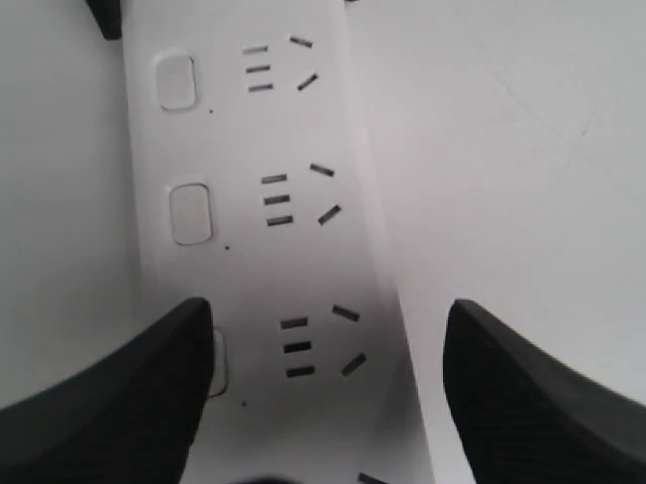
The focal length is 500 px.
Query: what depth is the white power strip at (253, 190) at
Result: 0.145m
